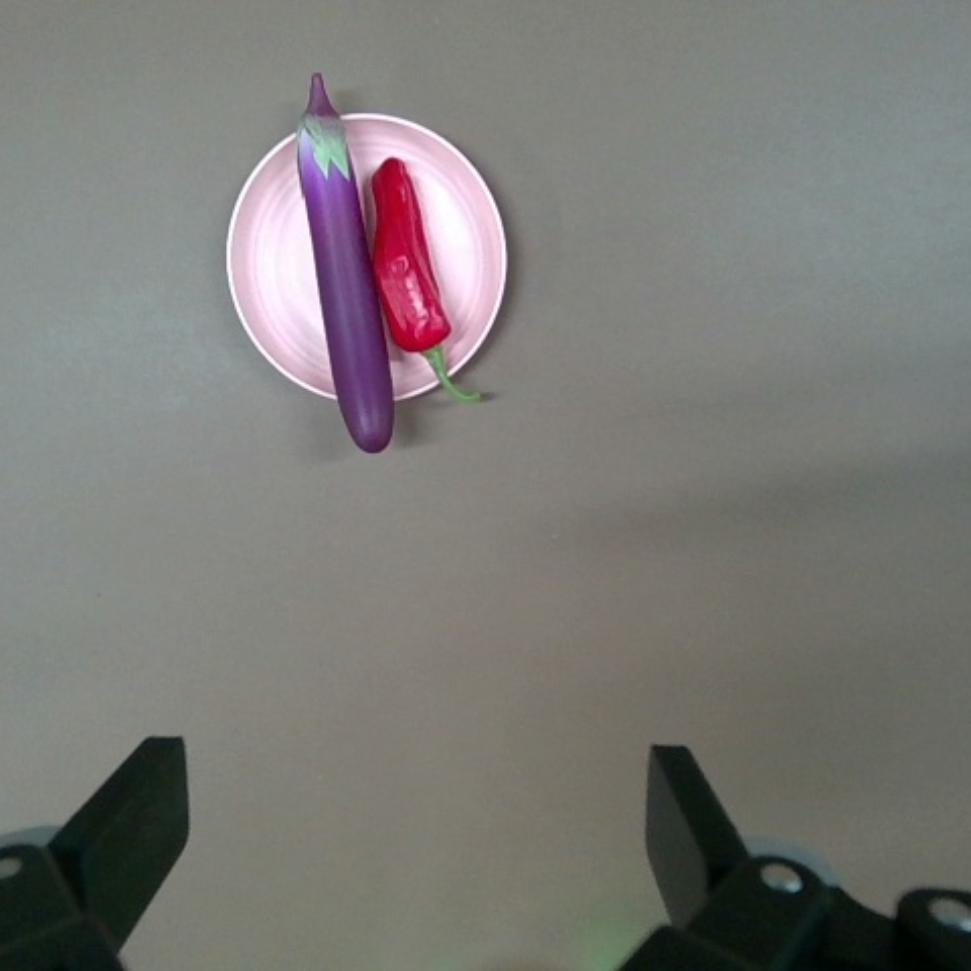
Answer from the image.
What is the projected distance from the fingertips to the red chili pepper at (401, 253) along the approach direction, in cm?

Approx. 38.4 centimeters.

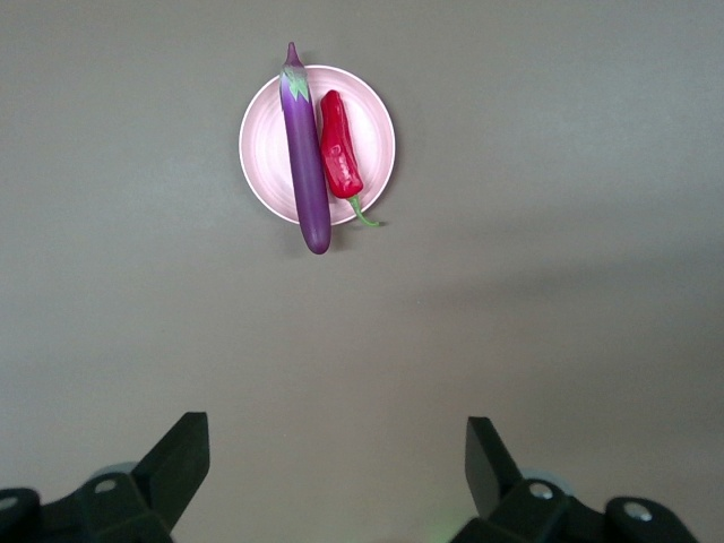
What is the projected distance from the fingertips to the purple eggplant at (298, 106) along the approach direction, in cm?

Approx. 37.2 centimeters.

